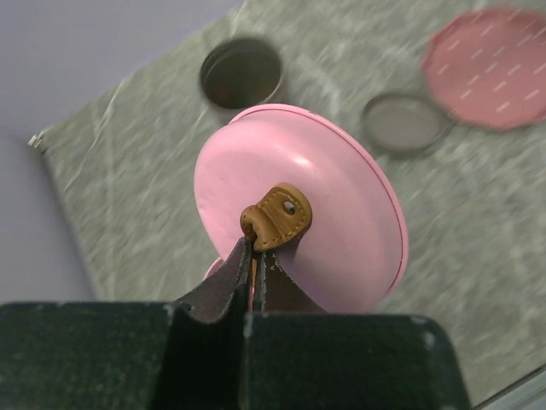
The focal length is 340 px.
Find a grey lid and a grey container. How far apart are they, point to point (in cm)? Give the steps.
Grey lid: at (403, 121), depth ≈ 48.8 cm
Grey container: at (241, 74), depth ≈ 44.5 cm
Offset across the image ≈ 23.8 cm
Depth offset = 48.8 - 44.5 = 4.3 cm
Distance = sqrt(offset across the image^2 + depth offset^2) = sqrt(23.8^2 + 4.3^2) = 24.2 cm
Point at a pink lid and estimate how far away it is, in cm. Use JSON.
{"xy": [347, 260], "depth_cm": 12.9}
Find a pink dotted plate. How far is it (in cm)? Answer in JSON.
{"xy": [484, 64], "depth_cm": 47.8}
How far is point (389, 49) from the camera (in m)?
0.52
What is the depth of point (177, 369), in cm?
3.9
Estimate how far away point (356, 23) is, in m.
0.55
